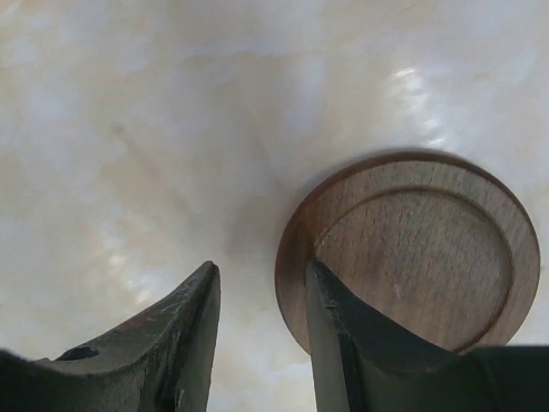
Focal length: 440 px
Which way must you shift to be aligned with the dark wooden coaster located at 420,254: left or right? Right
